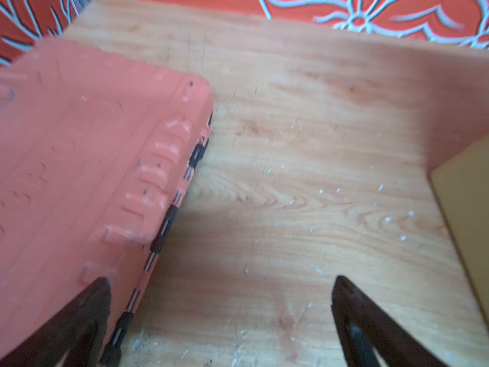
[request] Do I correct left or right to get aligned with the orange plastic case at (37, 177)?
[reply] Left.
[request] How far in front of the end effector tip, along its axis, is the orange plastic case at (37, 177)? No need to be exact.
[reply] Approximately 0.07 m.
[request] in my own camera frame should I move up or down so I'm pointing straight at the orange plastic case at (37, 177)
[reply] Up.
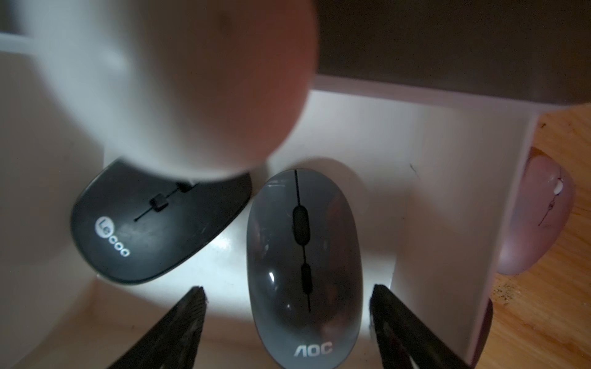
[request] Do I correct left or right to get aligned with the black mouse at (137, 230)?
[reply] Left.
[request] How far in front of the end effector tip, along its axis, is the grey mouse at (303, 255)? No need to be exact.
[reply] Approximately 0.01 m.
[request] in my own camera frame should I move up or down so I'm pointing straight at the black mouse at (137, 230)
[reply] Up.
